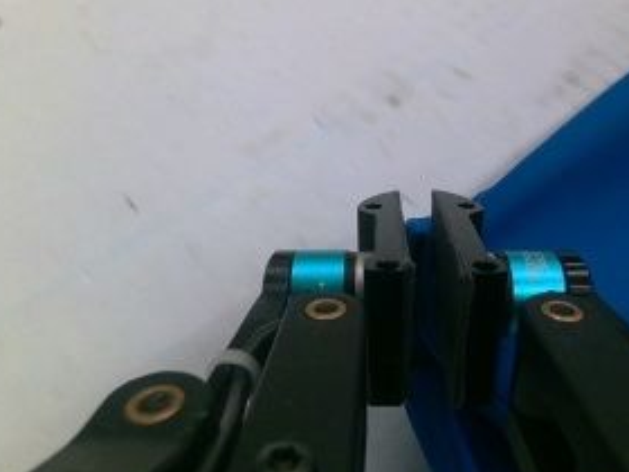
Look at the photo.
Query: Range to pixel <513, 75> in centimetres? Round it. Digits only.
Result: 18
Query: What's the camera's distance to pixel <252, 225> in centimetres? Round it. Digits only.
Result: 15
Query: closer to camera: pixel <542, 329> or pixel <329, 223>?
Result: pixel <542, 329>
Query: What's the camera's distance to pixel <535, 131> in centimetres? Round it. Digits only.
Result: 17
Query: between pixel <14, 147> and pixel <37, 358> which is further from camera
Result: pixel <14, 147>
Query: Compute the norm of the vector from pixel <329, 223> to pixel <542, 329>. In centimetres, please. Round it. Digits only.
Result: 9
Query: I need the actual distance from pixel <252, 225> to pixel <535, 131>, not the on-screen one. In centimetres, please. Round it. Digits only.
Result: 11
